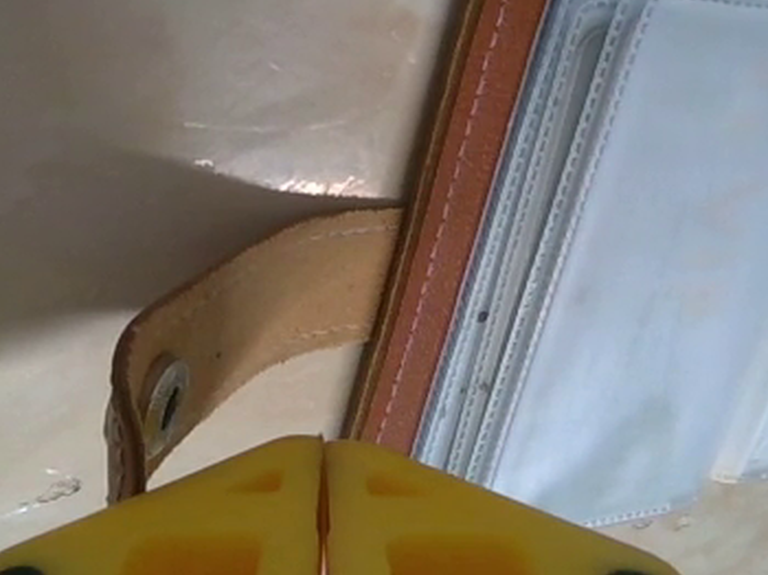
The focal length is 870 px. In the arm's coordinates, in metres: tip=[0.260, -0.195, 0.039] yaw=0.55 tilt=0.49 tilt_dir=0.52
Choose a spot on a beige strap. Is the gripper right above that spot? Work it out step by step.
Beige strap: at (301, 290)
Going straight down, the gripper lands at: (241, 356)
Error right in the image ≈ 0.009 m
Error up in the image ≈ 0.006 m
Image right, in the arm's axes = (cos(yaw), sin(yaw)) = (cos(0.55), sin(0.55)) = (0.853, 0.523)
Image up, in the arm's axes = (-sin(yaw), cos(yaw)) = (-0.523, 0.853)
Move = error right × image right + error up × image up = 0.009 × (0.853, 0.523) + 0.006 × (-0.523, 0.853) = (0.005, 0.010) m
Goal = tip + move = (0.260, -0.195) + (0.005, 0.010) = (0.265, -0.185) m
Distance to move = √(0.005² + 0.010²) = 0.011 m
Lined up (within 0.02 m)? 0.011 < 0.02, so yes
